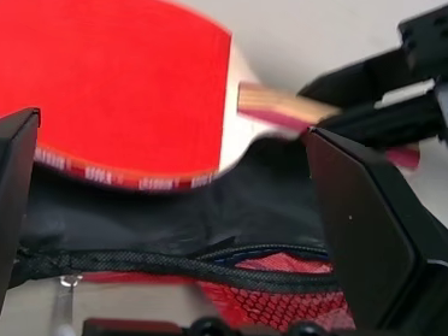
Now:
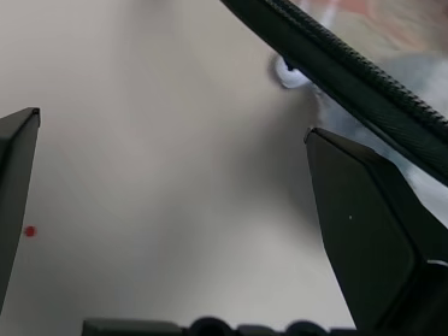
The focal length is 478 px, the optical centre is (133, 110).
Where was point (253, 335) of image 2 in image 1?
on the gripper
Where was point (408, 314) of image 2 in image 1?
on the gripper
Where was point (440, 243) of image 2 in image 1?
on the gripper
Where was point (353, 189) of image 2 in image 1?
on the gripper
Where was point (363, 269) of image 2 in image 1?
on the gripper
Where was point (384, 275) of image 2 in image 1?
on the gripper
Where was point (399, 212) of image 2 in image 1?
on the gripper
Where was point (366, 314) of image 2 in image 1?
on the gripper
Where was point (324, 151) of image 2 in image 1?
on the gripper
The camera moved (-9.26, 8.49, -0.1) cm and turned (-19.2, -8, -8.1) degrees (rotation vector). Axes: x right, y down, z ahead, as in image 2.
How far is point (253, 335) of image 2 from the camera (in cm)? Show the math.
Match in image 1: it moves with the camera, so can't triangulate
Depth by eye ~ 6.0 cm
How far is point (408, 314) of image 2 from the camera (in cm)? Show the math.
Match in image 1: it moves with the camera, so can't triangulate
Depth by eye ~ 8.2 cm
